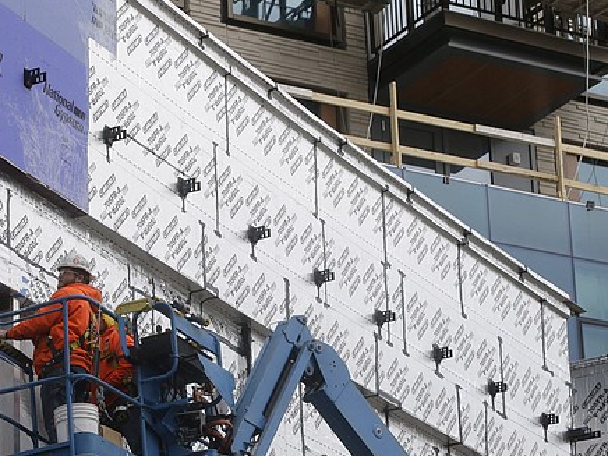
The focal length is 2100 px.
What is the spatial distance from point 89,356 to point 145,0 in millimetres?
5775

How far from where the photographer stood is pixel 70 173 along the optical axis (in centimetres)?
2013

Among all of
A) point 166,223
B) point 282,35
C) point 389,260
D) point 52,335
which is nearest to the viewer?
point 52,335

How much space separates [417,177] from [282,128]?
33.7 feet

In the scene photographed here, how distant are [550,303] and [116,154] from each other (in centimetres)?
1011

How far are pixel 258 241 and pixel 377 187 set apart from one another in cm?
312

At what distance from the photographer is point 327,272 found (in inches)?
953

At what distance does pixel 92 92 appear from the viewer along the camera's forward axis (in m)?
20.8

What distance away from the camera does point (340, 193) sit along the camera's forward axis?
25.1 meters

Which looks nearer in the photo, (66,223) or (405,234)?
(66,223)

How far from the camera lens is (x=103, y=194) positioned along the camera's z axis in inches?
811

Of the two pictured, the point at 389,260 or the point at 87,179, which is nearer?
the point at 87,179

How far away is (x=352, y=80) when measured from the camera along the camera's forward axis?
36.5 metres

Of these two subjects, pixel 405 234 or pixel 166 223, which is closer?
pixel 166 223

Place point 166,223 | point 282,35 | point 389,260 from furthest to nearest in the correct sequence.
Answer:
point 282,35, point 389,260, point 166,223

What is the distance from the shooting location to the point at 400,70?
36714mm

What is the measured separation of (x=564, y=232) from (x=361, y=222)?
35.4ft

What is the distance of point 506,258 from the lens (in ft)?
93.5

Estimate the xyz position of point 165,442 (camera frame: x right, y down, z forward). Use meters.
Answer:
(-1.19, 1.84, 17.96)

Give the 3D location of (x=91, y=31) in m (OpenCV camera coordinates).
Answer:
(-2.13, -1.97, 20.95)

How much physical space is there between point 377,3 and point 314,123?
1183 centimetres

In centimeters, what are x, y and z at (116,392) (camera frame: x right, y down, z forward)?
(-153, 134, 1706)

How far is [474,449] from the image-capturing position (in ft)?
87.5
